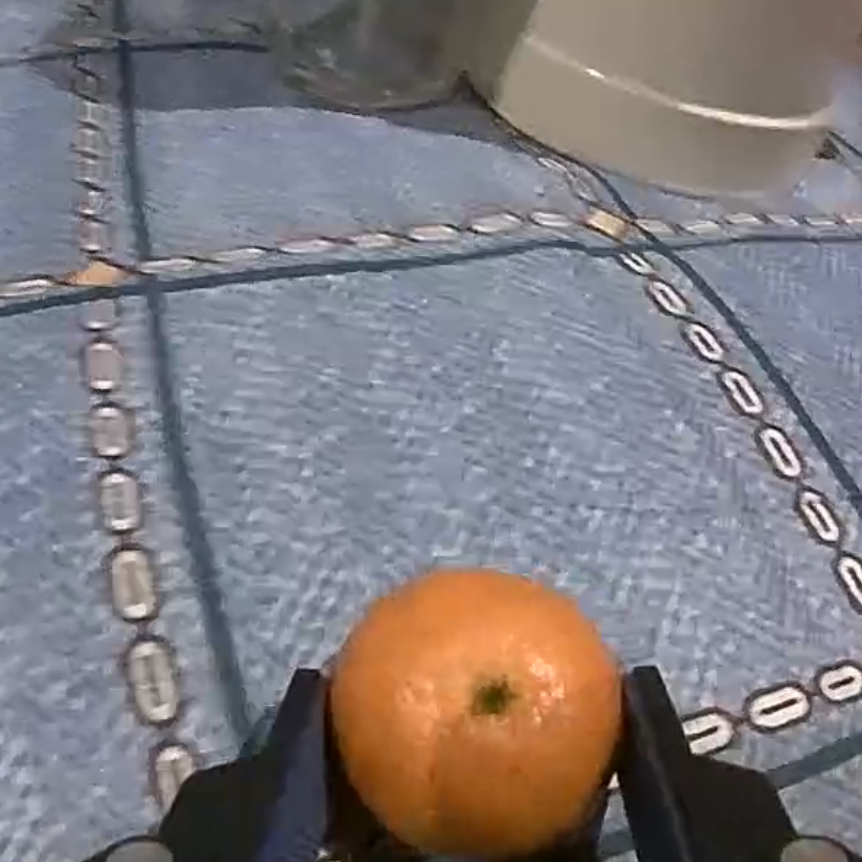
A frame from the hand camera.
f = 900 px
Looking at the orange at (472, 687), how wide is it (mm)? 37 millimeters
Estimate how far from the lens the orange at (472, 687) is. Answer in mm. 104 millimeters
